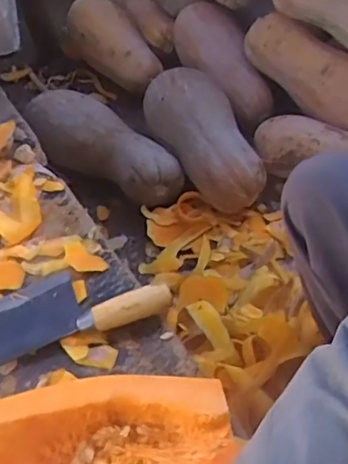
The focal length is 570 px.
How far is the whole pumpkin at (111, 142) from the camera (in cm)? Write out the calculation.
Opposite edges: (26, 105), (184, 184)
Real size: about 35.2 cm
Apparent size = sqrt((184 - 26)^2 + (184 - 105)^2) = 177 px
Distance = focal length * real size / apparent size = 570 * 35.2 / 177 = 113.4 cm
